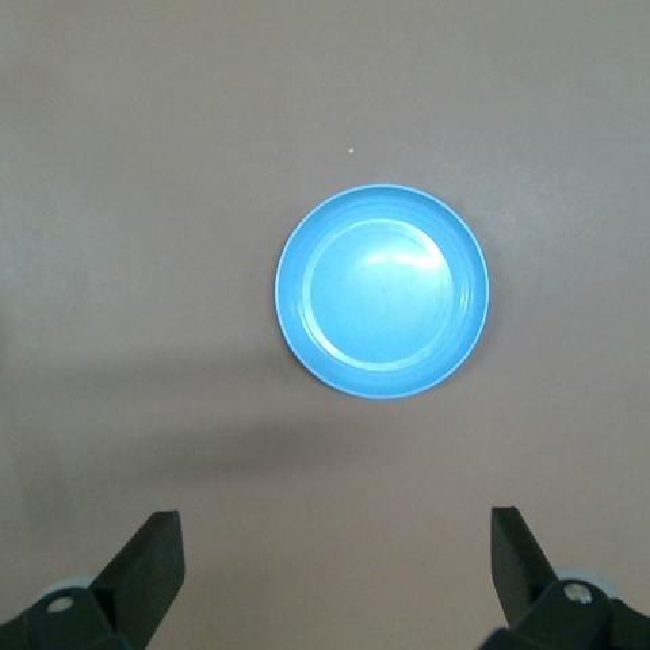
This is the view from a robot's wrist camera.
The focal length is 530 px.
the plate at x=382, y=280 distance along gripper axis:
0.34 m
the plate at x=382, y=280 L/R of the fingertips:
right
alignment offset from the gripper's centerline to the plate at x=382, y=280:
0.02 m to the right, then 0.06 m up
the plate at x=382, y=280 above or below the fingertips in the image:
above
